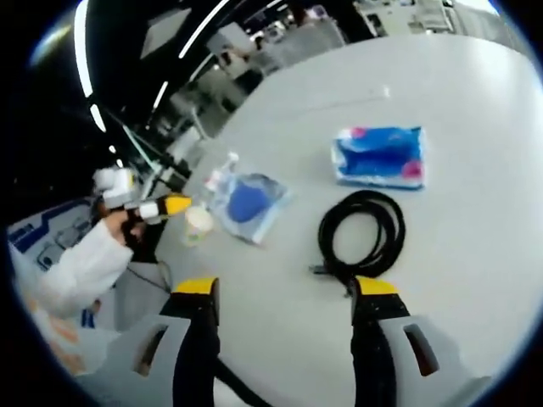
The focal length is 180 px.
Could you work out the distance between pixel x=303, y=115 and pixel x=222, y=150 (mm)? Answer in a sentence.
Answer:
In the real scene, pixel x=303, y=115 and pixel x=222, y=150 are separated by 342 mm, point to point.
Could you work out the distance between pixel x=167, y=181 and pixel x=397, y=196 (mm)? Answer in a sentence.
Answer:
In the real scene, pixel x=167, y=181 and pixel x=397, y=196 are separated by 1815 mm, point to point.
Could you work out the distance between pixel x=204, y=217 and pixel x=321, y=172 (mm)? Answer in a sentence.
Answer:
In the real scene, pixel x=204, y=217 and pixel x=321, y=172 are separated by 270 mm, point to point.
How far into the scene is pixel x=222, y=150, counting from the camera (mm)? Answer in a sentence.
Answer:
In camera coordinates, pixel x=222, y=150 has a depth of 624 mm.
